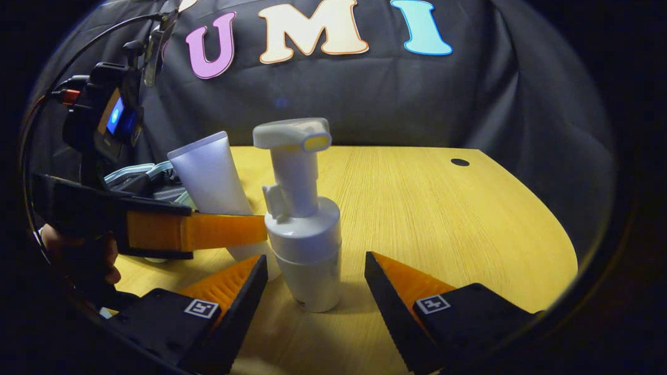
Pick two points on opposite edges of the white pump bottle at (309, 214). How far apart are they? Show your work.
True span: about 4.6 cm
Edges: (265, 220), (339, 211)
Span in pixels = sqrt((339 - 265)^2 + (220 - 211)^2) = 75 px
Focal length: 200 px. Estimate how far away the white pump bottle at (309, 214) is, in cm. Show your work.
Distance from the camera = focal length * true span / span in pixels = 200 * 4.6 / 75 = 12.3 cm
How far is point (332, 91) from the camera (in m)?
0.611
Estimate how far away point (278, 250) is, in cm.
11.7
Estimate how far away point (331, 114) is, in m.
0.649
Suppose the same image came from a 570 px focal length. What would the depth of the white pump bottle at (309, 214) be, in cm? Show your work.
Distance from the camera = focal length * true span / span in pixels = 570 * 4.6 / 75 = 35.0 cm
